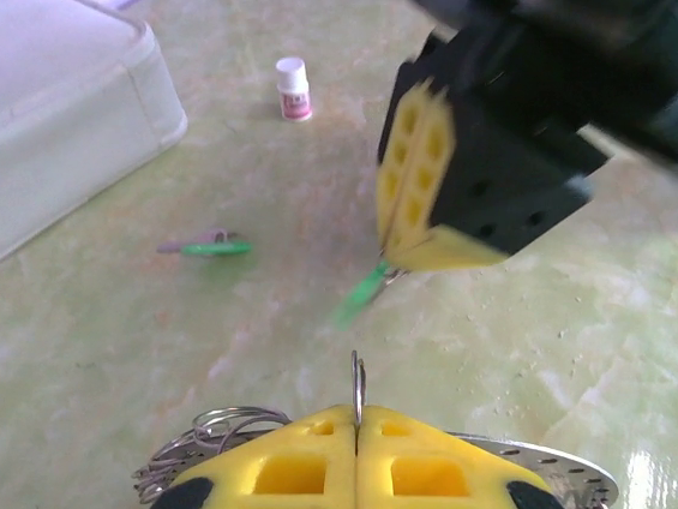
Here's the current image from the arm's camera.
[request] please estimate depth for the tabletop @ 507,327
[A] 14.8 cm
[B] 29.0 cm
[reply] [B] 29.0 cm
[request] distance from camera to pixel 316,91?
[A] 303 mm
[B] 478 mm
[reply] [B] 478 mm
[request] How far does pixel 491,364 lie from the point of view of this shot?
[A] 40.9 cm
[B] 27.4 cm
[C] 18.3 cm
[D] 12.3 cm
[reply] [B] 27.4 cm
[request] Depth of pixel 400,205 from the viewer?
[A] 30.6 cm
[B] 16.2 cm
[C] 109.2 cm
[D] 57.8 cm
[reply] [B] 16.2 cm
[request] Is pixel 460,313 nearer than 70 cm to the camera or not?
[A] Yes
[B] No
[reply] [A] Yes
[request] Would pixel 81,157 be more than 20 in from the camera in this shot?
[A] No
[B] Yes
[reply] [A] No
